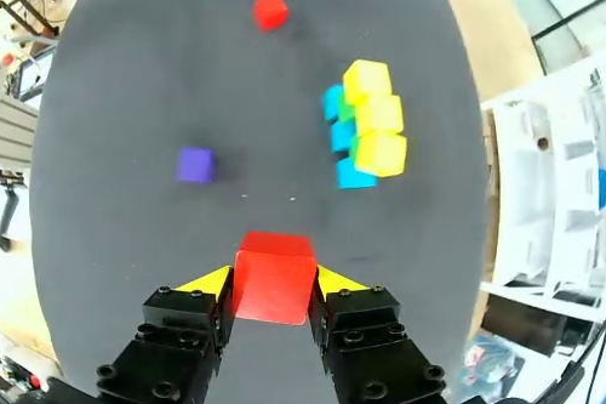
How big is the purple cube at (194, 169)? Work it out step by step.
Real size ≈ 3.0 cm
Edges: (193, 181), (197, 148)
Size in pixels = sqrt((197 - 193)^2 + (181 - 148)^2) = 33 px
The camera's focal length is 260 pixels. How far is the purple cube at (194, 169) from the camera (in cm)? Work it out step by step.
Distance from the camera = focal length * real size / size in pixels = 260 * 3.0 / 33 = 23.6 cm
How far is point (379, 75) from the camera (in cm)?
19.6
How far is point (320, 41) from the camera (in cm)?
28.5
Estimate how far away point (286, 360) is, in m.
0.248
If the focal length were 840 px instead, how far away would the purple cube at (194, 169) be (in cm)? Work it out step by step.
Distance from the camera = focal length * real size / size in pixels = 840 * 3.0 / 33 = 76.4 cm
